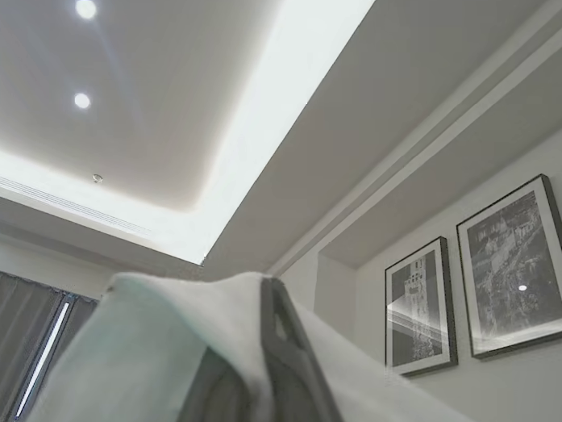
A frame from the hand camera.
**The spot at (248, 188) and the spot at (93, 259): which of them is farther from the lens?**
the spot at (93, 259)

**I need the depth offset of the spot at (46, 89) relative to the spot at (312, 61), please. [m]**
It's 0.32 meters deeper.

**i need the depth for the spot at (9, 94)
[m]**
Maybe 2.25 meters.

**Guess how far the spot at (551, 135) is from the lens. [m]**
Close to 1.66 meters.

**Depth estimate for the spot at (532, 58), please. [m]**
1.53 meters from the camera.

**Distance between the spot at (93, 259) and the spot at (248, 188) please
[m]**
Looks like 1.92 meters.

